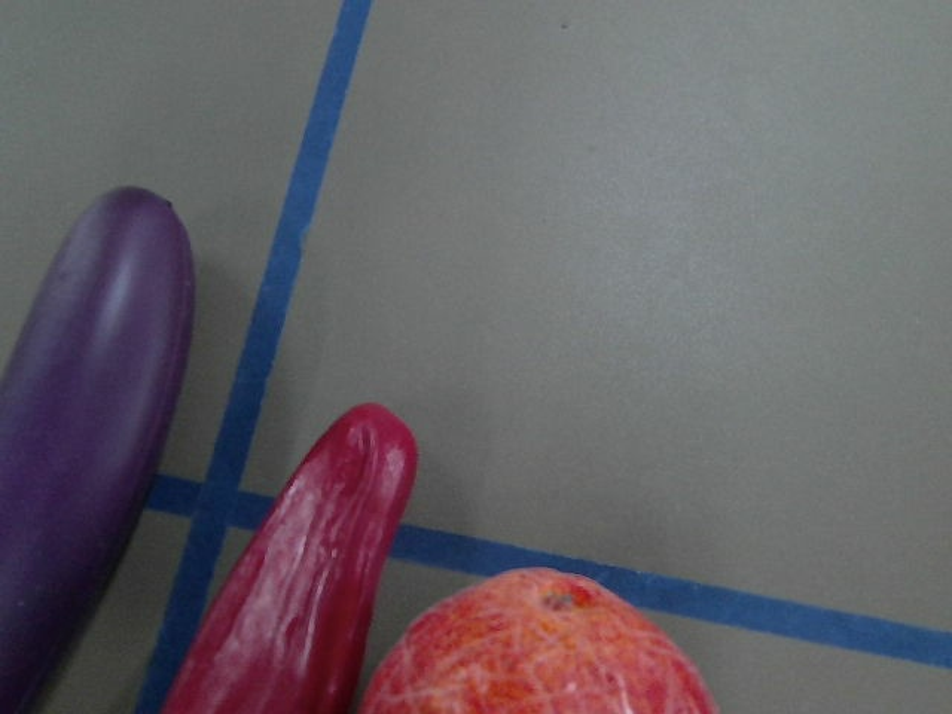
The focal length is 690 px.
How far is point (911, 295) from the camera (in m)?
0.226
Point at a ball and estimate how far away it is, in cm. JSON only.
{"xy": [543, 646], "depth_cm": 13.0}
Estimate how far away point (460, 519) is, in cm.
19.8
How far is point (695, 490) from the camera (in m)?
0.205
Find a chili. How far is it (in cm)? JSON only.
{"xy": [298, 580], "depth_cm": 16.4}
